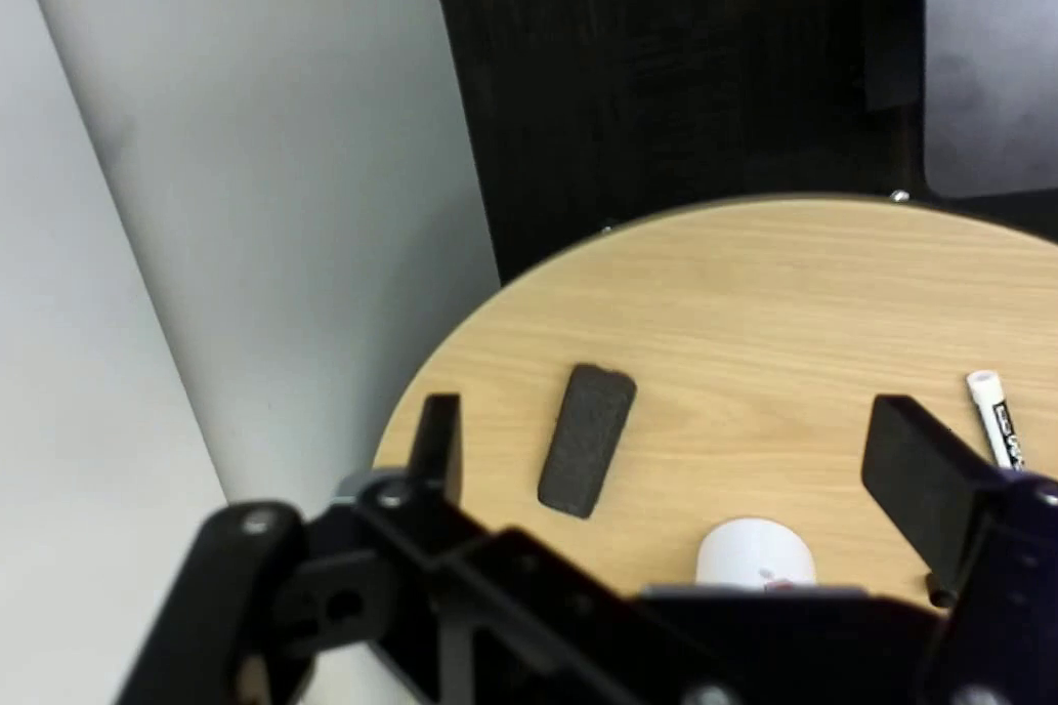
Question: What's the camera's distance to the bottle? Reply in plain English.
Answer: In camera coordinates, the bottle has a depth of 56.2 centimeters.

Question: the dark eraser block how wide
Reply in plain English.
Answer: A grasp on the dark eraser block requires a jaw opening of about 4.9 centimeters.

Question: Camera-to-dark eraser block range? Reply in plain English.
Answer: The distance from the camera to the dark eraser block is 57.9 centimeters.

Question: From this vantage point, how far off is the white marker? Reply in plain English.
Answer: In camera coordinates, the white marker has a depth of 51.1 centimeters.

